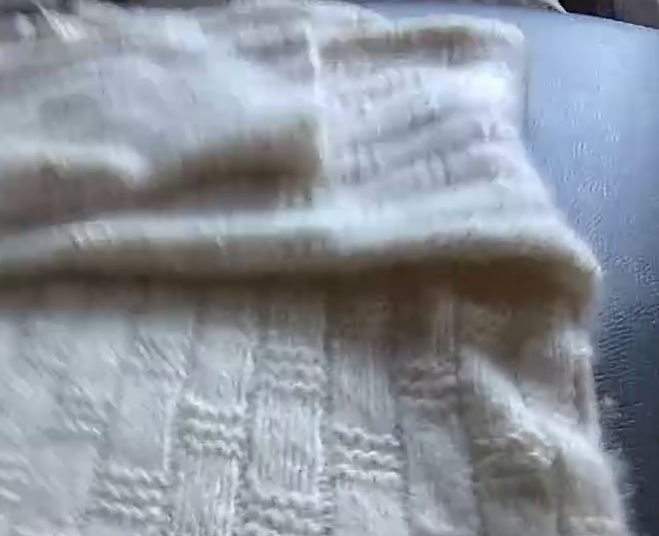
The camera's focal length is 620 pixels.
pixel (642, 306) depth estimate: 178 mm
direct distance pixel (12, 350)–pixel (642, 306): 185 mm
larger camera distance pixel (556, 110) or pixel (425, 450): Pixel (556, 110)
